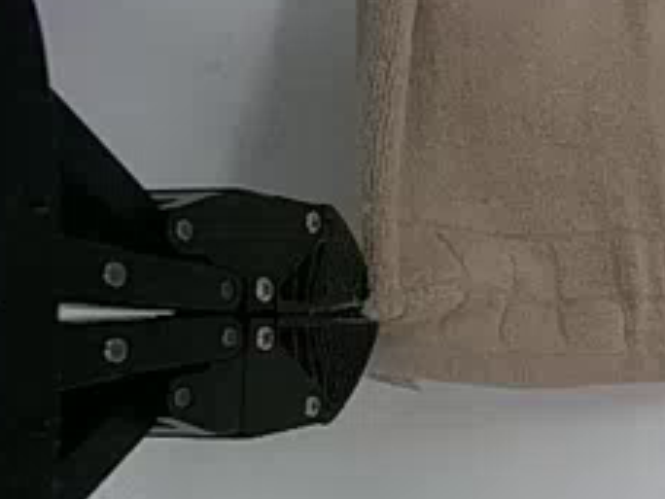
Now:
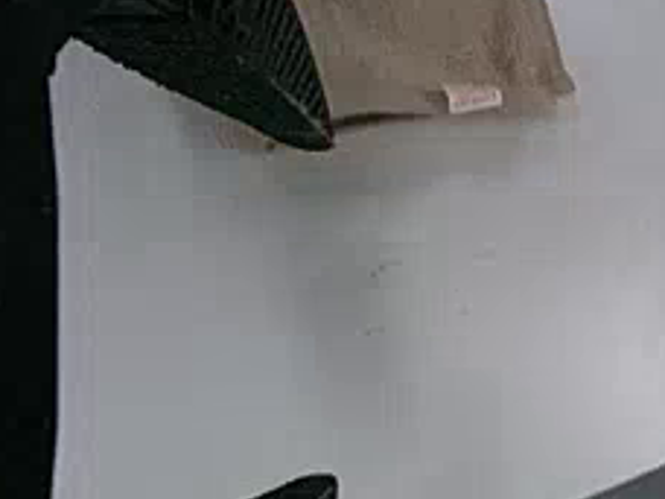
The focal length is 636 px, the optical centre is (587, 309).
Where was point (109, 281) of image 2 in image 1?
[463, 482]
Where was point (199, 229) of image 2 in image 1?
[546, 446]
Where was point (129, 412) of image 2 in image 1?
out of view
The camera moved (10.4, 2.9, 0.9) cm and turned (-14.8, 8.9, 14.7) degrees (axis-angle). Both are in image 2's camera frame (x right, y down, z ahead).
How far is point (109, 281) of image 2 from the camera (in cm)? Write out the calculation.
In image 1: (463, 482)
Lens distortion: small
With the camera's turn undone = (463, 482) rotated by (14.8, -8.9, -14.7) degrees = (392, 356)
Parallax in x = 392 - 109 = 283 px
Pixels from centre = 392 - 587 = -195 px
Depth = (focal length * move right - pixels from centre * move ahead) / parallax = (636 * 10.4 - (-195) * 0.9) / 283 = (6614.4 - (-175.5)) / 283 = 6789.9 / 283 = 24.0 cm
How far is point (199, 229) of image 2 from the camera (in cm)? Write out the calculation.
In image 1: (546, 446)
Lens distortion: small
With the camera's turn undone = (546, 446) rotated by (14.8, -8.9, -14.7) degrees = (463, 301)
Parallax in x = 463 - 199 = 264 px
Pixels from centre = 463 - 587 = -124 px
Depth = (focal length * move right - pixels from centre * move ahead) / parallax = (636 * 10.4 - (-124) * 0.9) / 264 = (6614.4 - (-111.6)) / 264 = 6726 / 264 = 25.5 cm
